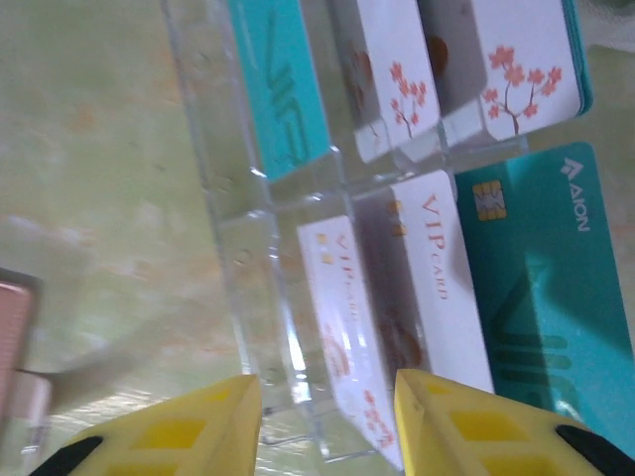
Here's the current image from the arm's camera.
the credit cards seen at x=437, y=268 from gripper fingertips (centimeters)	4.7
